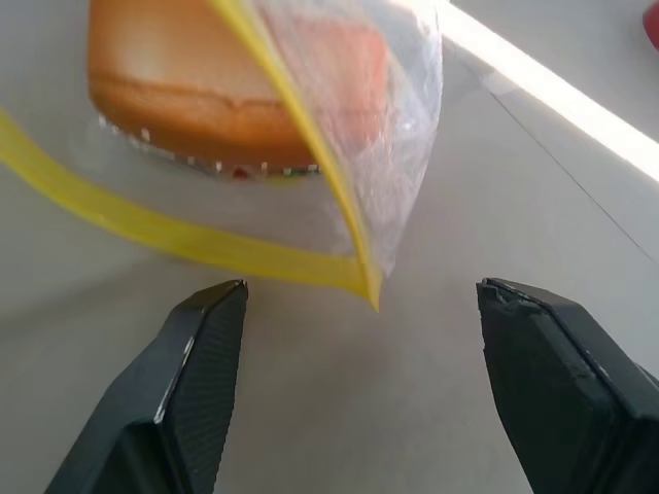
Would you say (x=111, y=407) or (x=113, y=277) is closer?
(x=111, y=407)

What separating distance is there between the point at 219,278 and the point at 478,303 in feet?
0.213

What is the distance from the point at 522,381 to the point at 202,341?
0.193ft

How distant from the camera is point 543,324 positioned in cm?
7.1

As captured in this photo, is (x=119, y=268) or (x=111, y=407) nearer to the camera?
(x=111, y=407)

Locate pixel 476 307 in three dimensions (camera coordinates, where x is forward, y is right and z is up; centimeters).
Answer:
(11.0, 4.1, -1.6)

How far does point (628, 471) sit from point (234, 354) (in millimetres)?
67

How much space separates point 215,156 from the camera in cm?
10.4

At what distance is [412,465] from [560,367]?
0.044m

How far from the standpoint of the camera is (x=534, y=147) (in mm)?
173

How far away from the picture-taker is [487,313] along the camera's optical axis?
0.309 feet

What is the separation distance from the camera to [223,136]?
10.0 cm

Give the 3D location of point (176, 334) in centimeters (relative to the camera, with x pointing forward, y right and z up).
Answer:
(6.9, -2.5, -1.5)

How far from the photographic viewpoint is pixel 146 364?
0.209ft

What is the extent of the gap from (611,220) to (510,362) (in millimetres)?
122

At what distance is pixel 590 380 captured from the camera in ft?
0.198

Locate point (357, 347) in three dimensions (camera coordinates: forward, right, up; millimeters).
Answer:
(101, 8, -25)

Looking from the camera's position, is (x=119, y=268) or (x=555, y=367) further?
(x=119, y=268)

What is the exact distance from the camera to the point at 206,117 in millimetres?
98

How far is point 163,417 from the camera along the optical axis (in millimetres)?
57

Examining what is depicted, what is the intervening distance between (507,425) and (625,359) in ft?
0.096
